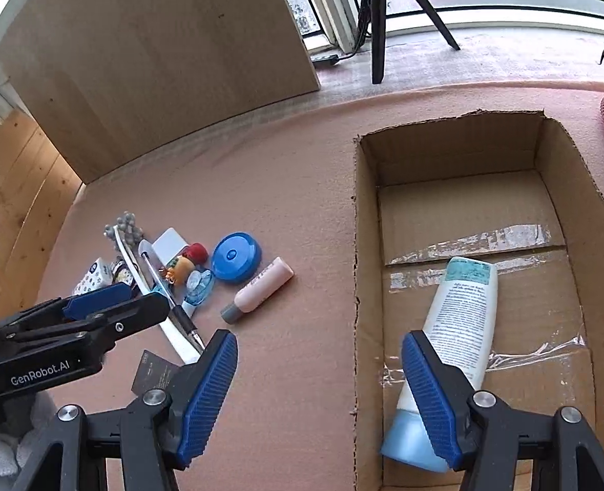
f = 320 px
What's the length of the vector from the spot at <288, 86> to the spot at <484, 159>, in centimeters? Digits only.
28.6
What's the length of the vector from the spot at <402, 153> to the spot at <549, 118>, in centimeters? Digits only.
12.9
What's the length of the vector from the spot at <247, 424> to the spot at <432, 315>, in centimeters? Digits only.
16.5
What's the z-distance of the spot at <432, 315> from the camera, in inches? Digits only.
7.4
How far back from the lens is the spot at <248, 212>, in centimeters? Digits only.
32.7
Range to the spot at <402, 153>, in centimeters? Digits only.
23.9
